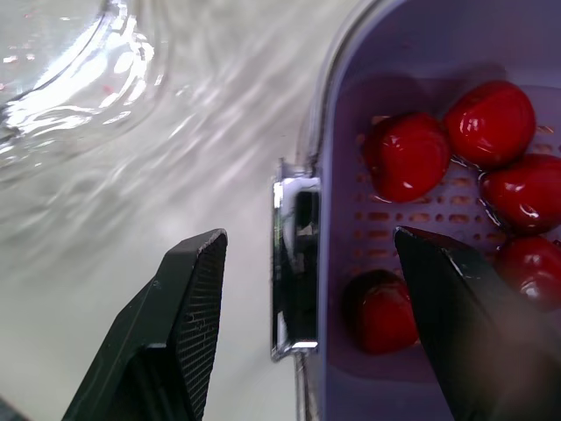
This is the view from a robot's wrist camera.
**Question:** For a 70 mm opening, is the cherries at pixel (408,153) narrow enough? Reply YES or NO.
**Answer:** YES

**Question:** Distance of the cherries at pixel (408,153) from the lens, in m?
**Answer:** That's 0.122 m.

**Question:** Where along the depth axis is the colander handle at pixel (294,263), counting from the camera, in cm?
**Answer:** Its depth is about 8.2 cm.

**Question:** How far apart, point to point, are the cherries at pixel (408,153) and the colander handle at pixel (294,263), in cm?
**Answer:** It comes to 6.7 cm.

